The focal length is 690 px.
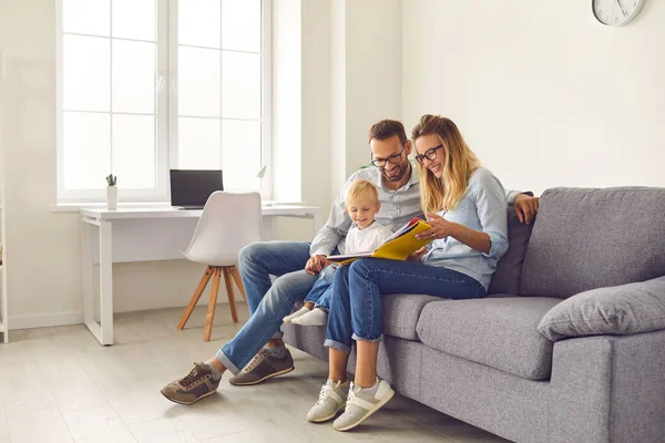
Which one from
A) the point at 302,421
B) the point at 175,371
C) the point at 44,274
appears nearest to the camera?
the point at 302,421

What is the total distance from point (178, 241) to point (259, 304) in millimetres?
1488

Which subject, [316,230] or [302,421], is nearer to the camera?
[302,421]

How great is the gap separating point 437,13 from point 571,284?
2512 millimetres

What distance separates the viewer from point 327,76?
4602 mm

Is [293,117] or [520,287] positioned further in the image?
[293,117]

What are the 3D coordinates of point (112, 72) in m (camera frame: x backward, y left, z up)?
(-4.18, 1.33, 0.90)

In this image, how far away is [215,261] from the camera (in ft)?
11.6

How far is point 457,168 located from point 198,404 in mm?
1227

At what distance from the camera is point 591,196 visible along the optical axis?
234cm

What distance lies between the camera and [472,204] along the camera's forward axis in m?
2.38

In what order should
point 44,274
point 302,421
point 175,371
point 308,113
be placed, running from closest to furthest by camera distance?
point 302,421
point 175,371
point 44,274
point 308,113

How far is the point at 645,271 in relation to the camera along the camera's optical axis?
2.09 m

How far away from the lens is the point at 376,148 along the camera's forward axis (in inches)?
102

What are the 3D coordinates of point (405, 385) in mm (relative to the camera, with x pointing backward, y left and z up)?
(-2223, -234, -531)

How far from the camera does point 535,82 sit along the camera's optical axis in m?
3.59

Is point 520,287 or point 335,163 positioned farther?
point 335,163

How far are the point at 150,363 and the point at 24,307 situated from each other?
1155 millimetres

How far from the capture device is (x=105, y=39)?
4.15m

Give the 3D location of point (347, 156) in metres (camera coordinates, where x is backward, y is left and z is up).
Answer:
(-4.48, -0.10, 0.42)

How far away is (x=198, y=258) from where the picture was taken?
352 cm

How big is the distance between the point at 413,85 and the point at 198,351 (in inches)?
90.8

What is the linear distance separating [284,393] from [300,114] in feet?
7.70
